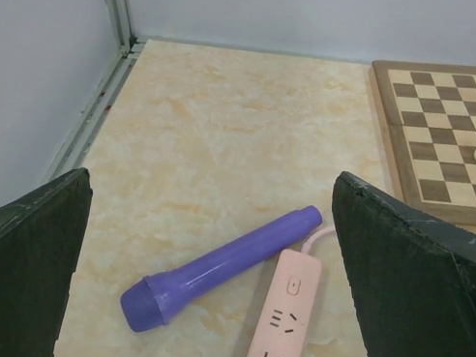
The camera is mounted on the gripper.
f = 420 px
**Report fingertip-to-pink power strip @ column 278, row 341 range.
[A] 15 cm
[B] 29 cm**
[B] 29 cm

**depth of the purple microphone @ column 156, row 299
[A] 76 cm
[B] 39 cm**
[B] 39 cm

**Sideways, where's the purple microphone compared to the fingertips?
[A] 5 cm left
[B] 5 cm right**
[A] 5 cm left

